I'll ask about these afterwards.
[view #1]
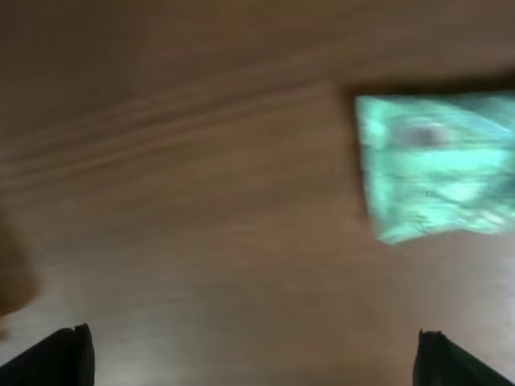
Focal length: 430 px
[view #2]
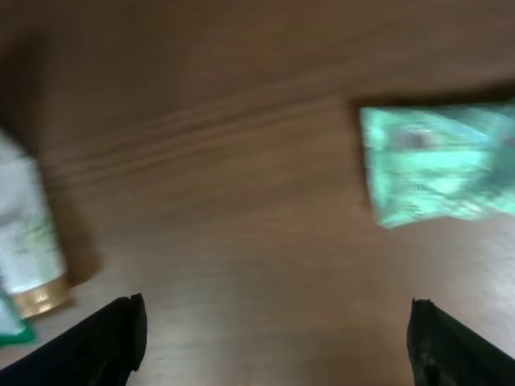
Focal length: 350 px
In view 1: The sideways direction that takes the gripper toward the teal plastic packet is right.
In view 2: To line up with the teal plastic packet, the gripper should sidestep right.
